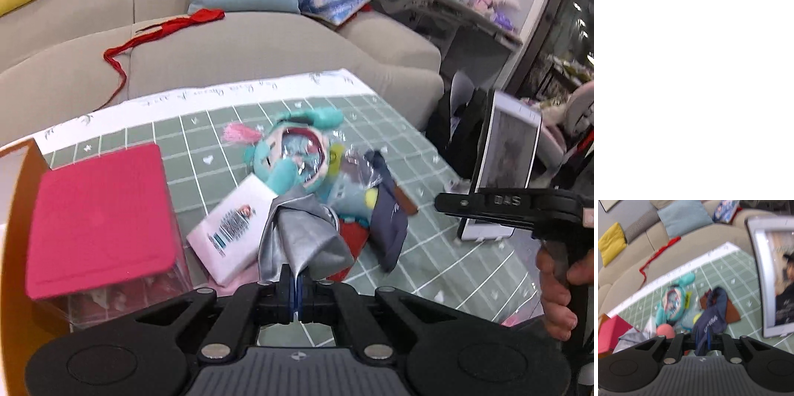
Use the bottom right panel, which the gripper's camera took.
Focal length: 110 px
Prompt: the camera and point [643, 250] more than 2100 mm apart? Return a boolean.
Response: False

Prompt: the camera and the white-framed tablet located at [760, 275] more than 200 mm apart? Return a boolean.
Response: False

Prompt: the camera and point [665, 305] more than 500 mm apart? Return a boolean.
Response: False

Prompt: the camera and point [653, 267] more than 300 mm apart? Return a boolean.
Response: True

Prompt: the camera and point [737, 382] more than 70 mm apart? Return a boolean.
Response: False

